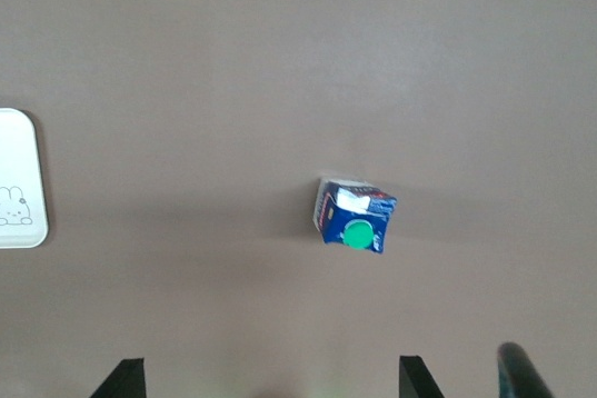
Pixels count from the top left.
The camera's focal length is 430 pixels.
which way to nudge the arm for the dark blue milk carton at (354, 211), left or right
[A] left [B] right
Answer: [B] right
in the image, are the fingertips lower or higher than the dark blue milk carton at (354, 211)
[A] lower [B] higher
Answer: [A] lower
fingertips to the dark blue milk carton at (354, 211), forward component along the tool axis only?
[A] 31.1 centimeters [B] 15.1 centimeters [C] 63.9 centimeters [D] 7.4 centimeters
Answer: [A] 31.1 centimeters
